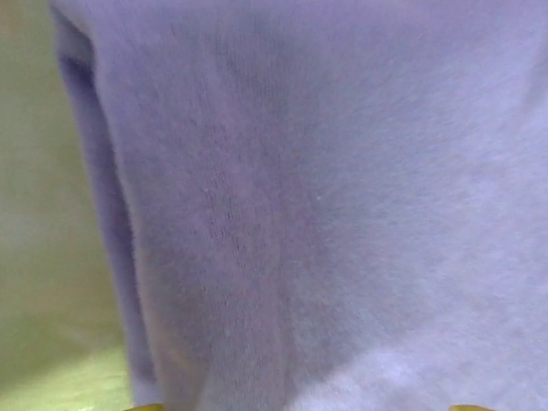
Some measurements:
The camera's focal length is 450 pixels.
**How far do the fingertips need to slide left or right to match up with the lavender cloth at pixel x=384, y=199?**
Something like 1.8 cm to the right.

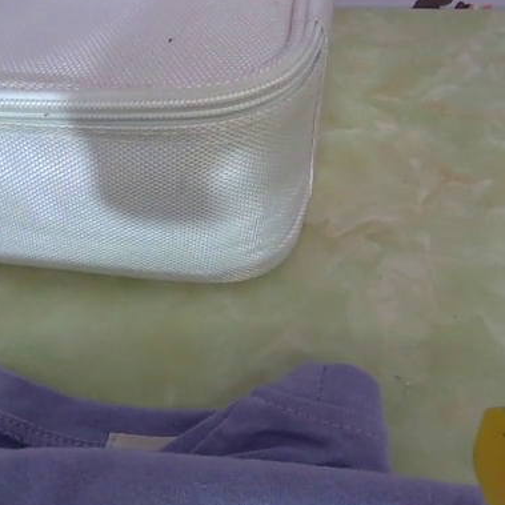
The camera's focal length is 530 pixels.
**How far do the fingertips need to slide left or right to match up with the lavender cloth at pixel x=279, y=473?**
Something like 1.6 cm to the right.

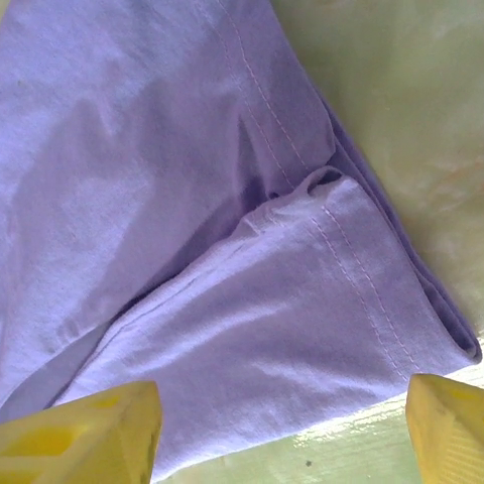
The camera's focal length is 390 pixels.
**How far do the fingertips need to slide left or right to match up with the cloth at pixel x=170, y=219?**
Something like 4.3 cm to the left.

